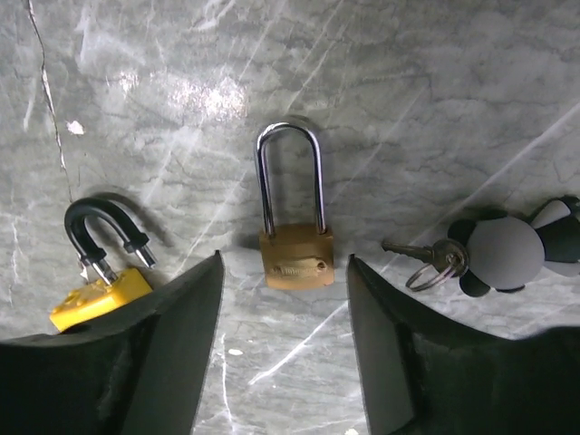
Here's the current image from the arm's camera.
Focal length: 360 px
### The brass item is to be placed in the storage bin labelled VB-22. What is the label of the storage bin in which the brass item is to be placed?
The storage bin is labelled VB-22.

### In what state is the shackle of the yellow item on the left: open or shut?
The shackle of the yellow item is open.

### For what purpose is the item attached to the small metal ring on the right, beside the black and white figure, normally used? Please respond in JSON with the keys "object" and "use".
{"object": "key", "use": "opening or securing a lock"}

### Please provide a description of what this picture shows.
The picture shows a yellow padlock with a black shackle, a brass padlock with a long metal shackle, and a key attached to a black and white figure, all lying on a grey marbled surface with two dark gripper fingers at the lower edge.

### Is the key located at (x=410, y=249) left or right of the gripper, and by how much? Answer in centimetres.
Right: 5.1 cm

### With respect to the gripper, is the yellow padlock located at (x=95, y=297) located on the left or on the right?
Left

